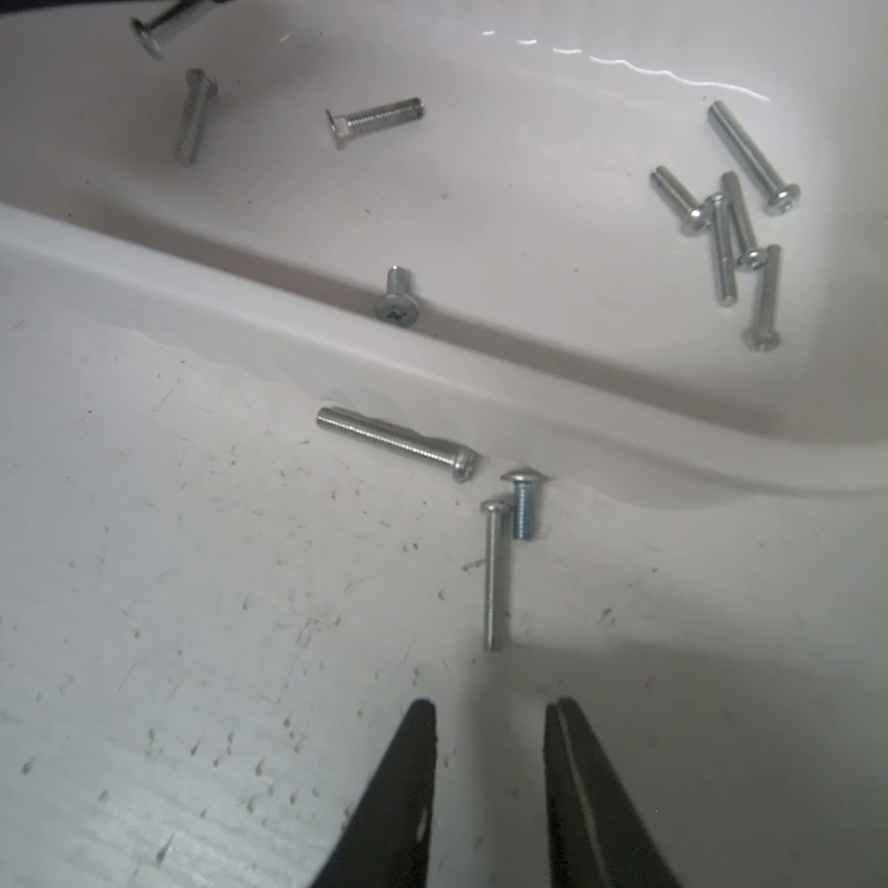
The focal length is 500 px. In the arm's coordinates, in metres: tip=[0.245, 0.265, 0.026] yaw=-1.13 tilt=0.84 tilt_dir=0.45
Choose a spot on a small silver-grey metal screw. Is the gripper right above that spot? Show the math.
Small silver-grey metal screw: at (784, 192)
Where the gripper would land: (489, 713)
Gap right in the image ≈ 0.090 m
Gap up in the image ≈ 0.135 m
Image right, in the arm's axes = (cos(yaw), sin(yaw)) = (cos(-1.13), sin(-1.13)) = (0.427, -0.904)
Image up, in the arm's axes = (-sin(yaw), cos(yaw)) = (0.904, 0.427)
Move = gap right × image right + gap up × image up = 0.090 × (0.427, -0.904) + 0.135 × (0.904, 0.427) = (0.160, -0.024) m
New position = tip + move = (0.245, 0.265) + (0.160, -0.024) = (0.405, 0.241) m
Distance to move = √(0.160² + (-0.024)²) = 0.162 m
Lined up (within 0.02 m)? 0.162 ≥ 0.02, so no
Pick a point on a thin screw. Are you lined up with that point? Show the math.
Thin screw: at (438, 451)
Where the gripper would land: (489, 713)
Gap right in the image ≈ -0.014 m
Gap up in the image ≈ 0.060 m
Image right, in the arm's axes = (cos(yaw), sin(yaw)) = (cos(-1.13), sin(-1.13)) = (0.427, -0.904)
Image up, in the arm's axes = (-sin(yaw), cos(yaw)) = (0.904, 0.427)
Move = gap right × image right + gap up × image up = -0.014 × (0.427, -0.904) + 0.060 × (0.904, 0.427) = (0.048, 0.038) m
New position = tip + move = (0.245, 0.265) + (0.048, 0.038) = (0.293, 0.303) m
Distance to move = √(0.048² + 0.038²) = 0.061 m
Lined up (within 0.02 m)? 0.061 ≥ 0.02, so no
